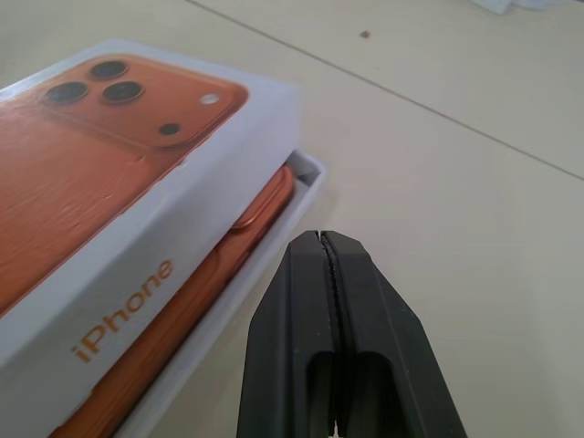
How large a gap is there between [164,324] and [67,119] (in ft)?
0.259

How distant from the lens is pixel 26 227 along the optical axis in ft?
0.303

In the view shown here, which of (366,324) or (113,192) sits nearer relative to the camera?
(366,324)

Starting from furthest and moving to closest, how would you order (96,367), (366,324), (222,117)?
1. (222,117)
2. (96,367)
3. (366,324)

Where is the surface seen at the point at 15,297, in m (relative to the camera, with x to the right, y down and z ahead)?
(-0.061, 0.017, 0.079)

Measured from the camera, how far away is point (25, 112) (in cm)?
12.4

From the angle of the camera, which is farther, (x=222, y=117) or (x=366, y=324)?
(x=222, y=117)

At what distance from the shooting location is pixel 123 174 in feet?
0.351

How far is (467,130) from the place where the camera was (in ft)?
0.744

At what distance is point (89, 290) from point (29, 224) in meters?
0.028

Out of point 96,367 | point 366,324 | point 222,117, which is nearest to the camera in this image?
point 366,324

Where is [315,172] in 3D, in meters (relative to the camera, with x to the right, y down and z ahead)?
(0.013, -0.022, 0.171)

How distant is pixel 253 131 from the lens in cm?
12.3

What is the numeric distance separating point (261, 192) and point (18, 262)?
0.081m

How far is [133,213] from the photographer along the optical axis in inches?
3.78

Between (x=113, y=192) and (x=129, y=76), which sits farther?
(x=129, y=76)

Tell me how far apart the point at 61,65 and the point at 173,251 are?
0.100 m

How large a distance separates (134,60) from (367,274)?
0.439 ft

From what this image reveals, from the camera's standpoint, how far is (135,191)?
102 millimetres

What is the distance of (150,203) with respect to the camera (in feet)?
0.323

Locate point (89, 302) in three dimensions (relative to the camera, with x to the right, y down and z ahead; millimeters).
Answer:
(-46, 20, 84)

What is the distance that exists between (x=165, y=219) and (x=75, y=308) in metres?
0.031

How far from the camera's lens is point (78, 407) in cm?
8.7
